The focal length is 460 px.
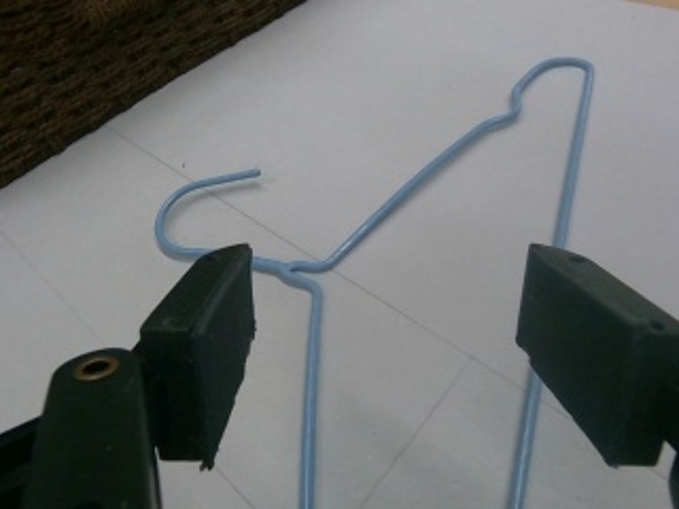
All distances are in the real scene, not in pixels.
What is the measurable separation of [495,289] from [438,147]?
0.097 m

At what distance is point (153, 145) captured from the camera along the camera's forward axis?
0.971ft

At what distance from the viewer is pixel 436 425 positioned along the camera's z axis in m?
0.165

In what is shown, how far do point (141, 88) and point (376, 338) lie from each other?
0.843ft

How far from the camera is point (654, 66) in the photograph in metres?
0.272

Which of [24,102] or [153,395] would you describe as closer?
[153,395]

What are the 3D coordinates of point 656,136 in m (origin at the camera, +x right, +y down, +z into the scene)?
(0.165, -0.061, 0.236)

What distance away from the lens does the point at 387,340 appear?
0.618ft

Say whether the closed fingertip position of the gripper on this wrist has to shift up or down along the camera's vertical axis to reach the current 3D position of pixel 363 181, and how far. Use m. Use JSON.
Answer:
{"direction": "up", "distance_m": 0.048}

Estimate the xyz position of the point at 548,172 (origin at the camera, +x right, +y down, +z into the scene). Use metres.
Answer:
(0.106, -0.042, 0.232)

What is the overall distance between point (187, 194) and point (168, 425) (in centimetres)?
20.5

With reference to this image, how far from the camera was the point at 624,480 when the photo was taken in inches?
5.69

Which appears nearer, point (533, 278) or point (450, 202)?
point (533, 278)

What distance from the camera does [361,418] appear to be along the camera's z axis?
17.0 centimetres

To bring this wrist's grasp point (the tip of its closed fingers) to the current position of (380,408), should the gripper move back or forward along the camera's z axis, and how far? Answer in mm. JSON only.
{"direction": "forward", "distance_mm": 59}

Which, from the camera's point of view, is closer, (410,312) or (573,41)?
(410,312)

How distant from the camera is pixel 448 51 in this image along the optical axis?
314 mm

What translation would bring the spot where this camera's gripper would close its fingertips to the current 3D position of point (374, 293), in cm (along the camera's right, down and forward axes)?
(0.5, 0.9, 9.1)

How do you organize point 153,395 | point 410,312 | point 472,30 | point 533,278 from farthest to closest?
point 472,30
point 410,312
point 533,278
point 153,395

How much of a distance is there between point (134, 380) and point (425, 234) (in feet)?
0.559

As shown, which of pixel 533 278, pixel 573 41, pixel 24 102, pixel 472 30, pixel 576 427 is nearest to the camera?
pixel 533 278

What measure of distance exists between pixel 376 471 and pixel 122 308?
14.0 cm

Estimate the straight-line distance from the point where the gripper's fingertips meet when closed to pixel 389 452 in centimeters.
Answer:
7.9

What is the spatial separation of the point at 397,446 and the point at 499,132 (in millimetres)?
179

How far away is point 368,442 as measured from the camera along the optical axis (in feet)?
0.541

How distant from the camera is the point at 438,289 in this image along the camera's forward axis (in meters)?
0.199

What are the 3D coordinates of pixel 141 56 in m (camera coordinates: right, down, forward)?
(-0.136, -0.136, 0.316)
